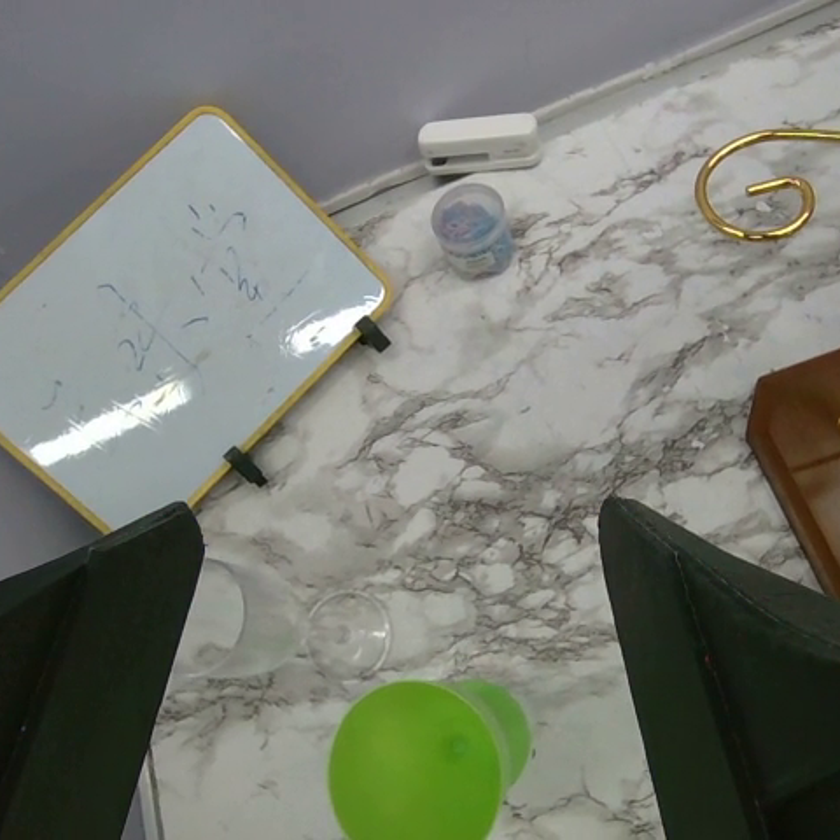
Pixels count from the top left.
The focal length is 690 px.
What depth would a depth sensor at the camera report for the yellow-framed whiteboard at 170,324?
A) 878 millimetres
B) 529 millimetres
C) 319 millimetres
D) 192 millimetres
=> B
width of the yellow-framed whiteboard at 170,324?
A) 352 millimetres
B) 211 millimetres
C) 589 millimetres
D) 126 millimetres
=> B
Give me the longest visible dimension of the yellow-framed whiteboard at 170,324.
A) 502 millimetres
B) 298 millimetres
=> B
